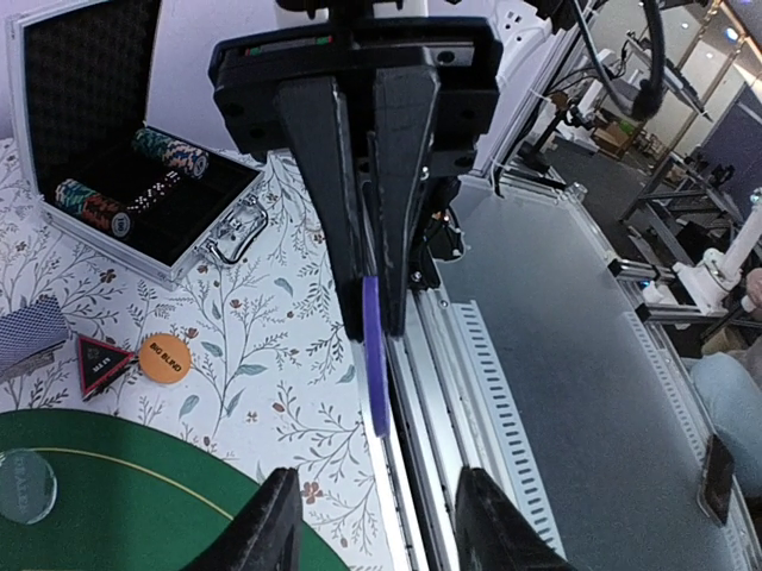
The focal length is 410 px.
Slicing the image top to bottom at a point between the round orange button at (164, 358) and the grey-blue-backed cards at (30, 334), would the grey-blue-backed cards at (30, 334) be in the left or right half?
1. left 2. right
1.
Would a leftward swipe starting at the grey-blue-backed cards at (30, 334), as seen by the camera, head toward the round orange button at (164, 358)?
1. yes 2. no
2.
